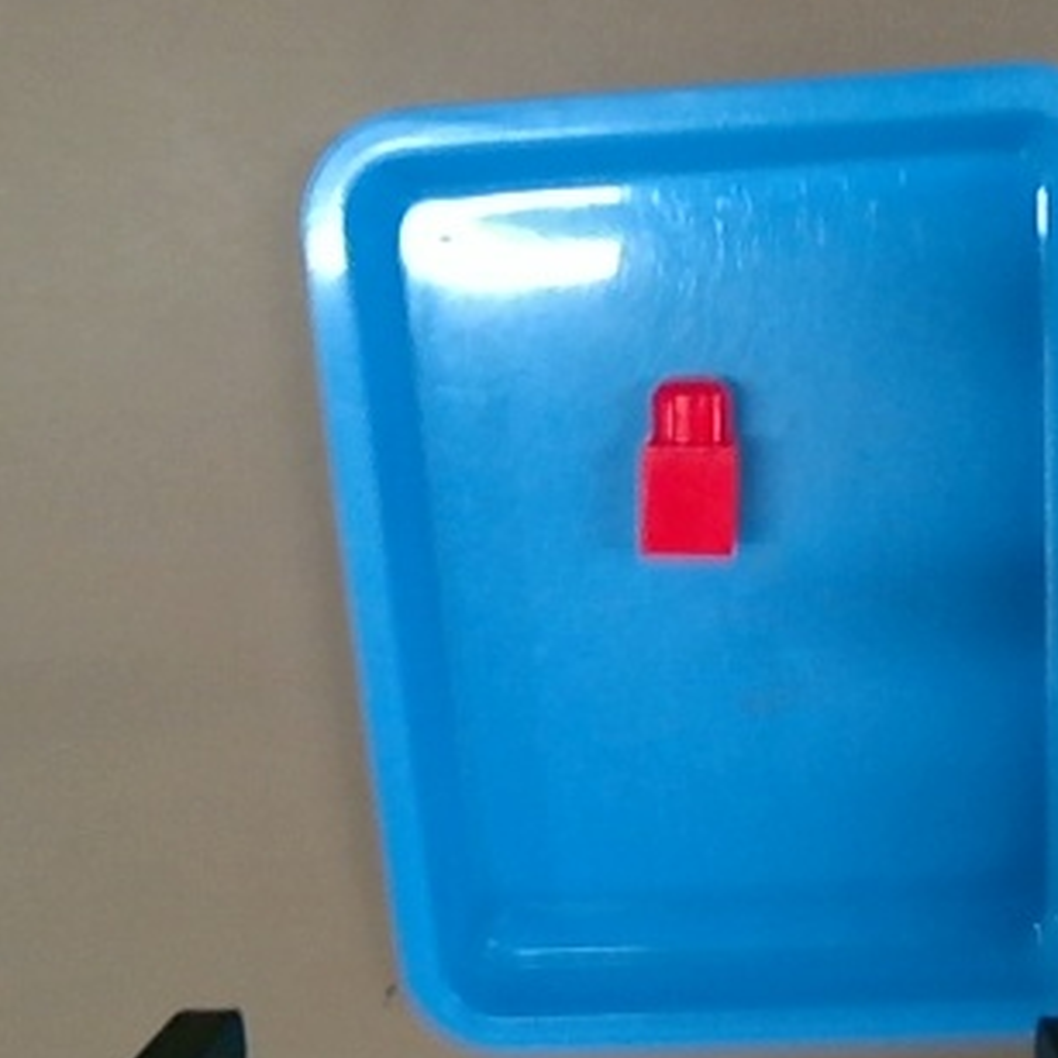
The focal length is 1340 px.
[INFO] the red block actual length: 0.060 m
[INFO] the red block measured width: 0.033 m
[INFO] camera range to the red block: 0.441 m
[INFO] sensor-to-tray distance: 0.462 m
